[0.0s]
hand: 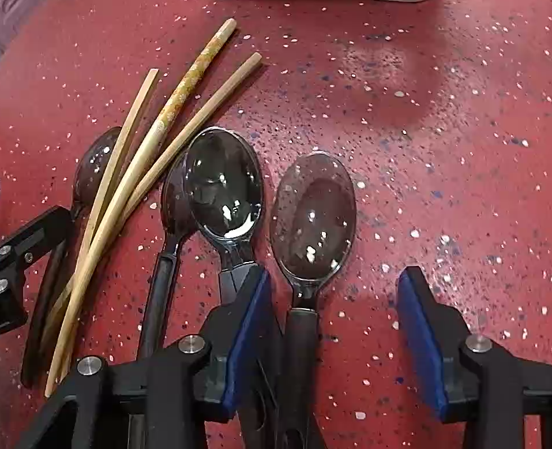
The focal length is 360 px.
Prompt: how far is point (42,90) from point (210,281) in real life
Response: about 0.252 m

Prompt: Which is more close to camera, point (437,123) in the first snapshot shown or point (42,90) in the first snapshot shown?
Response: point (437,123) in the first snapshot shown

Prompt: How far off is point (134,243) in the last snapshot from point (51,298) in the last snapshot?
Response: about 0.071 m

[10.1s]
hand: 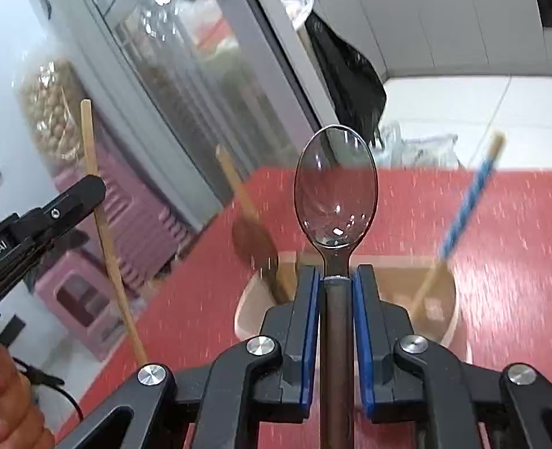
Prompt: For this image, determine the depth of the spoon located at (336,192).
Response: about 0.138 m

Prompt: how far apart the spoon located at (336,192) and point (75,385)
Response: about 1.965 m

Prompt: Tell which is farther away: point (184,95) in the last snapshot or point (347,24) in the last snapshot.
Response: point (347,24) in the last snapshot

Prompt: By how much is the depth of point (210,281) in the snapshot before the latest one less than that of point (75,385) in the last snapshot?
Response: 1.362 m

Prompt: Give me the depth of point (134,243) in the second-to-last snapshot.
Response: about 0.167 m

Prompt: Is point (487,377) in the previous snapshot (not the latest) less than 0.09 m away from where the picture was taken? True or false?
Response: true

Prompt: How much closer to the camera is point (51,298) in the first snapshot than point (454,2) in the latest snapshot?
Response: 1.178 m

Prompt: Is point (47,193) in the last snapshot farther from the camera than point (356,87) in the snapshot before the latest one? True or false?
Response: true

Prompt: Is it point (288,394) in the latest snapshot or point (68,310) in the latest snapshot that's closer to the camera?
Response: point (288,394) in the latest snapshot

